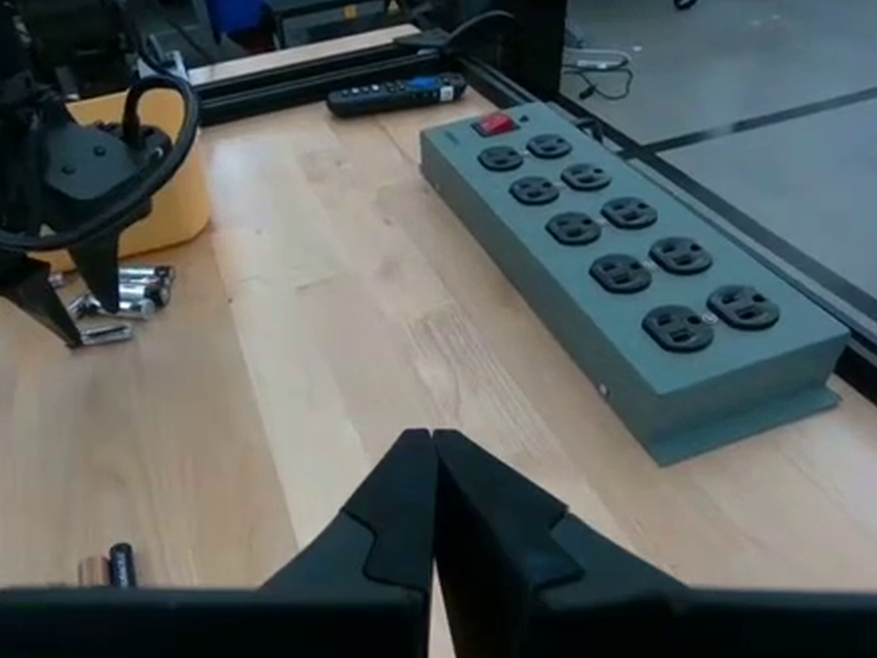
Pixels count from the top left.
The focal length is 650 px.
1. Distance of the grey power strip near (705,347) from the gripper fingertips?
0.254 metres
